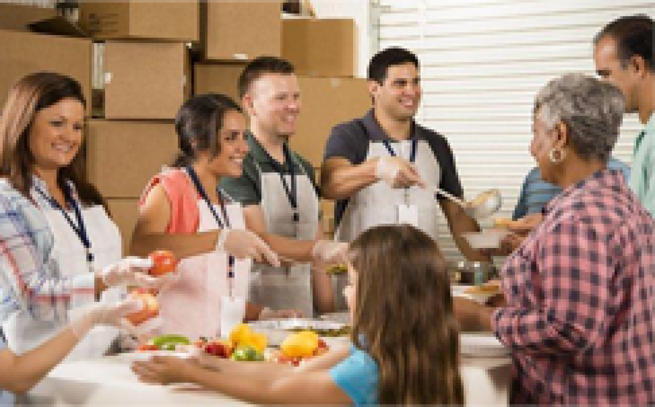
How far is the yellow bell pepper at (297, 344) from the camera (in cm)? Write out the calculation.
Edge pixels: (280, 345), (318, 345)
Real size ≈ 8.9 cm
Size in pixels = 318 - 280 = 38 px
Focal length ≈ 980 px
Depth = focal length × real size / size in pixels = 980 × 8.9 / 38 = 229.5 cm
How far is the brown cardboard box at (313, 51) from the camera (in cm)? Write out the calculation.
Edge pixels: (281, 47), (355, 47)
Real size ≈ 33.8 cm
Size in pixels = 355 - 281 = 74 px
Depth = focal length × real size / size in pixels = 980 × 33.8 / 74 = 447.6 cm
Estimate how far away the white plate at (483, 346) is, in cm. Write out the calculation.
Edge pixels: (459, 351), (508, 351)
Real size ≈ 12.1 cm
Size in pixels = 508 - 459 = 49 px
Depth = focal length × real size / size in pixels = 980 × 12.1 / 49 = 242.0 cm
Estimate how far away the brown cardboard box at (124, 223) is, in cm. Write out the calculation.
Edge pixels: (122, 199), (124, 255)
Real size ≈ 22.6 cm
Size in pixels = √((124 - 122)² + (255 - 199)²) = 56 px
Depth = focal length × real size / size in pixels = 980 × 22.6 / 56 = 395.5 cm
